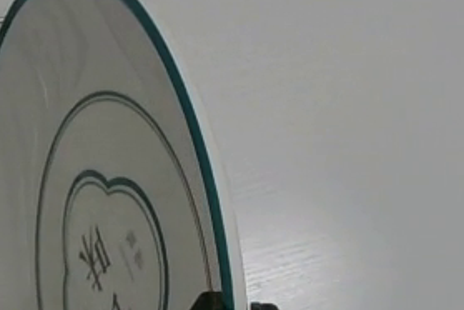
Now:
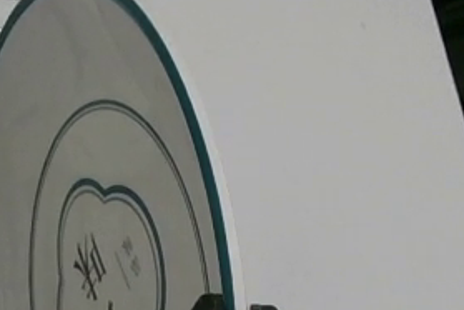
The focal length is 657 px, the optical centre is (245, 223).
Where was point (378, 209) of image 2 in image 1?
[448, 130]
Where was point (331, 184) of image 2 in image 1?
[392, 111]
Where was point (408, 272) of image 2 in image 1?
out of view
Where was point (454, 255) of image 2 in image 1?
out of view
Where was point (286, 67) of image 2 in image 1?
out of view
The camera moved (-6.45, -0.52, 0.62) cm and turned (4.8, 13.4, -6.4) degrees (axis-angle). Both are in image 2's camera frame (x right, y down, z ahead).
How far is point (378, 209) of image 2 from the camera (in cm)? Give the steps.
Match in image 1: (448, 130)
Lens distortion: small
With the camera's turn undone = (448, 130) rotated by (-4.8, -13.4, 6.4) degrees = (293, 202)
Parallax in x = 293 − 378 = -85 px
Pixels from centre = 293 − 245 = 48 px
Depth = (focal length × move right − pixels from centre × move ahead) / parallax = (657 × (-6.45) − 48 × 0.62) / (-85) = (-4237.65 − 29.76) / (-85) = -4267.41 / (-85) = 50.2 cm
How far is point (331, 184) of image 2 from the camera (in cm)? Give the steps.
Match in image 1: (392, 111)
Lens distortion: small
With the camera's turn undone = (392, 111) rotated by (-4.8, -13.4, 6.4) degrees = (244, 177)
Parallax in x = 244 − 331 = -87 px
Pixels from centre = 244 − 245 = -1 px
Depth = (focal length × move right − pixels from centre × move ahead) / parallax = (657 × (-6.45) − (-1) × 0.62) / (-87) = (-4237.65 − (-0.62)) / (-87) = -4237.03 / (-87) = 48.7 cm
